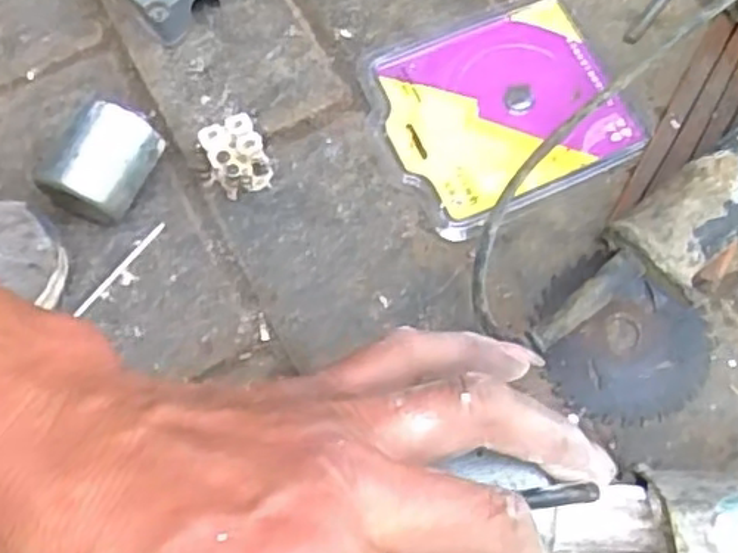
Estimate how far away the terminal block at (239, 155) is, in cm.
51.8
